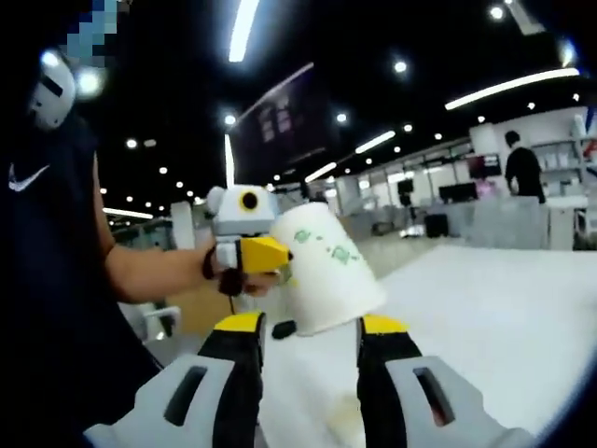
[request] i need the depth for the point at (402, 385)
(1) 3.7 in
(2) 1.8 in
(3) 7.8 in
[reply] (2) 1.8 in
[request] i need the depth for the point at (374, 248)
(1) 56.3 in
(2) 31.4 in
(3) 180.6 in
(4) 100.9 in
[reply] (3) 180.6 in
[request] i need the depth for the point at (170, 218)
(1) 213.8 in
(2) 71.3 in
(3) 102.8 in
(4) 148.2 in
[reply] (1) 213.8 in
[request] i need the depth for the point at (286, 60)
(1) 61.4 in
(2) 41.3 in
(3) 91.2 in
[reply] (1) 61.4 in
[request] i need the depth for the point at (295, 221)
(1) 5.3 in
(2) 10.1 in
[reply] (1) 5.3 in
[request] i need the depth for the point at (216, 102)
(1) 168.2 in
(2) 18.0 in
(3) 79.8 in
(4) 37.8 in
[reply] (3) 79.8 in
